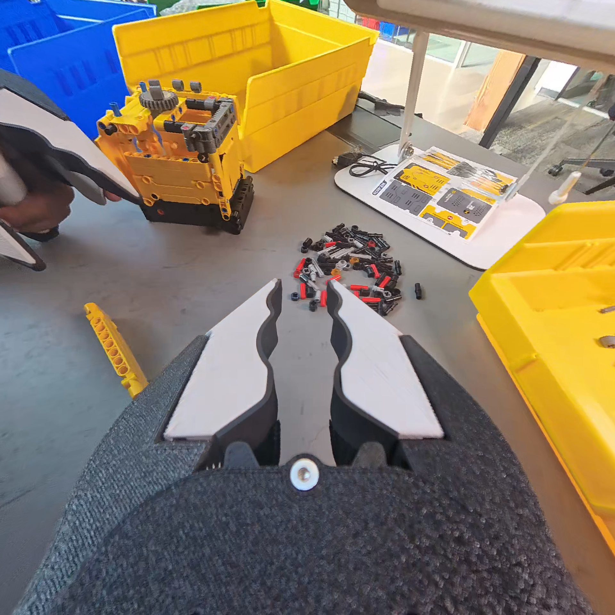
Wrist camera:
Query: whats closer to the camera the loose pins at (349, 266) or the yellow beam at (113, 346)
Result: the yellow beam
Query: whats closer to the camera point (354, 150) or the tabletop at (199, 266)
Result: the tabletop at (199, 266)
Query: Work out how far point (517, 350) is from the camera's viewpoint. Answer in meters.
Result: approximately 0.168 m
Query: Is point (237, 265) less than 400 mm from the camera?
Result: yes
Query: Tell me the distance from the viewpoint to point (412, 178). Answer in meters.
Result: approximately 0.322 m
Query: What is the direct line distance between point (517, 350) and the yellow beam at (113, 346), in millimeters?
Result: approximately 265 mm
